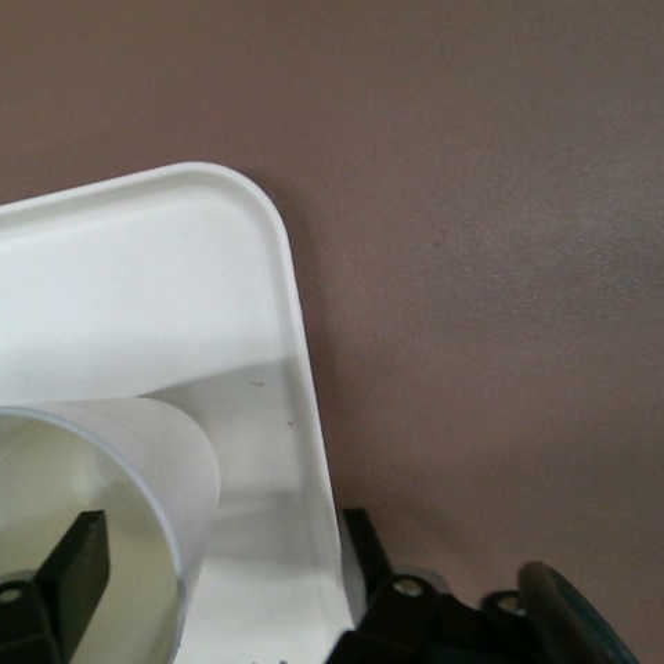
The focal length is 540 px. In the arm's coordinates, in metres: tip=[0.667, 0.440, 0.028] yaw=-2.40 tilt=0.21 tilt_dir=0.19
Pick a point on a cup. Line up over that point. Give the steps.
Cup: at (18, 512)
Going straight down, the gripper lands at: (222, 529)
Gap right in the image ≈ -0.066 m
Gap up in the image ≈ 0.003 m
Image right, in the arm's axes = (cos(yaw), sin(yaw)) = (cos(-2.40), sin(-2.40)) = (-0.737, -0.675)
Image up, in the arm's axes = (-sin(yaw), cos(yaw)) = (0.675, -0.737)
Move = gap right × image right + gap up × image up = -0.066 × (-0.737, -0.675) + 0.003 × (0.675, -0.737) = (0.051, 0.042) m
New position = tip + move = (0.667, 0.440) + (0.051, 0.042) = (0.718, 0.482) m
Distance to move = √(0.051² + 0.042²) = 0.066 m
Lined up to begin with (within 0.02 m)? 0.066 ≥ 0.02, so no
